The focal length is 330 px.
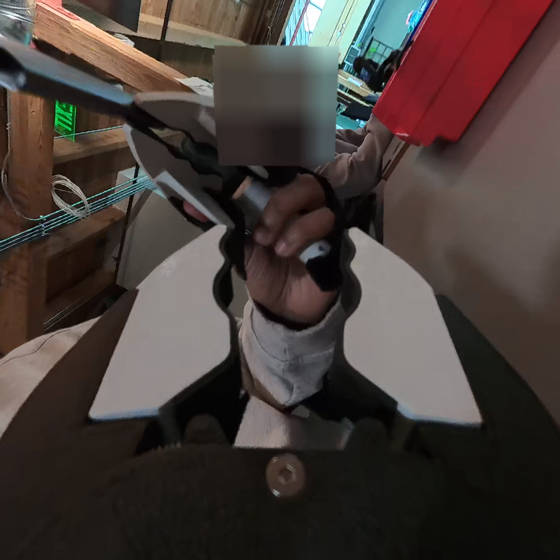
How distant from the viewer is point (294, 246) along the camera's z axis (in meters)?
0.210

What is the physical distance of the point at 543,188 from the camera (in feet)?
0.597

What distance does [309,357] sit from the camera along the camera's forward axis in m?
0.298

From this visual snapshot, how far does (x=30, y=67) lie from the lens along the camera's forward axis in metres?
0.103

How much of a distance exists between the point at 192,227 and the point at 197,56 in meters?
2.575

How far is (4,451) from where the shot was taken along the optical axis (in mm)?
61

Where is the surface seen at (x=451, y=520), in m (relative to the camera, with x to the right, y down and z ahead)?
(0.024, 0.033, 0.049)

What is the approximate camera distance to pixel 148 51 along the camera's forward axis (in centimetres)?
358.7

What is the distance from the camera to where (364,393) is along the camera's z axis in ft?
0.235

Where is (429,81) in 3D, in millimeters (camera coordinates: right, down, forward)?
(164, -219, 334)

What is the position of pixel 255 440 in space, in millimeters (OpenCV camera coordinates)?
(-22, 144, 318)

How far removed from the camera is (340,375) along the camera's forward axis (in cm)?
7.9

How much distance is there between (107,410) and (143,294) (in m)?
0.034

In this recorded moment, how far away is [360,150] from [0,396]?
0.965 metres

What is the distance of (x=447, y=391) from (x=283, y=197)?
6.26 inches

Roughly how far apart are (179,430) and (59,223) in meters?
3.629

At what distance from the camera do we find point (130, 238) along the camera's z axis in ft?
16.472

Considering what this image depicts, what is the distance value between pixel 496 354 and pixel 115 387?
84mm
